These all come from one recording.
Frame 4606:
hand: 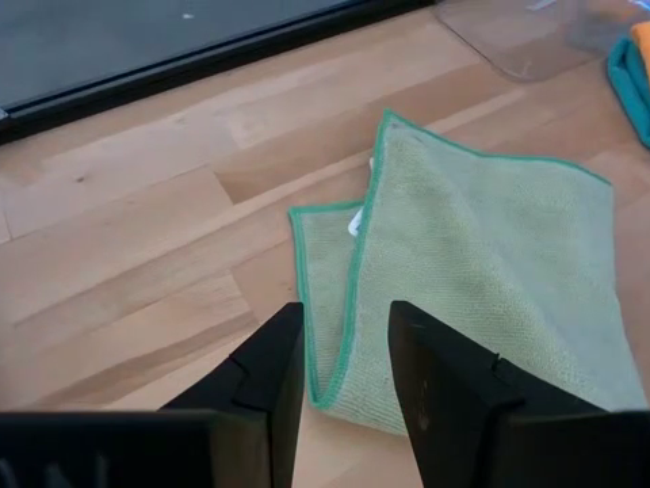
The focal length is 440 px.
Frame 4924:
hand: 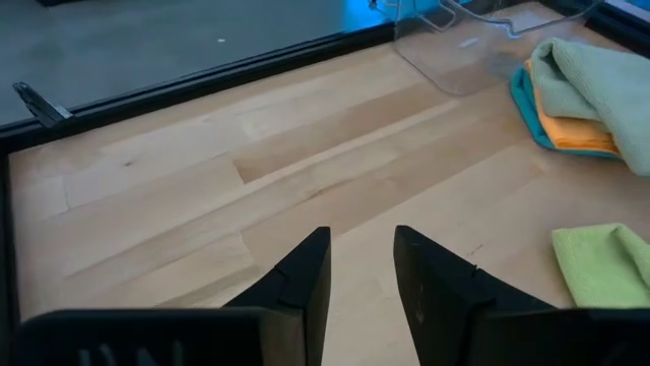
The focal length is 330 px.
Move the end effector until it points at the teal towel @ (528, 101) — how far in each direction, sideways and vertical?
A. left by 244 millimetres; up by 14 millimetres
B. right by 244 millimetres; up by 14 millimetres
B

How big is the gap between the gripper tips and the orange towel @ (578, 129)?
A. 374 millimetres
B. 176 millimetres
A

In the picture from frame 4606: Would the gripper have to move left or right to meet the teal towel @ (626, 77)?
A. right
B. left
A

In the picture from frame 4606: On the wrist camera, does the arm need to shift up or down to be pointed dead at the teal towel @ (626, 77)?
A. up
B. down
A

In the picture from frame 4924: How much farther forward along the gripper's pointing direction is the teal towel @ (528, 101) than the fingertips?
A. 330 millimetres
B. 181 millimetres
A

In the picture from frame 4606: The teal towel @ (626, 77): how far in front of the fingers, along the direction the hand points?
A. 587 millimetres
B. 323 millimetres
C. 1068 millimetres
B

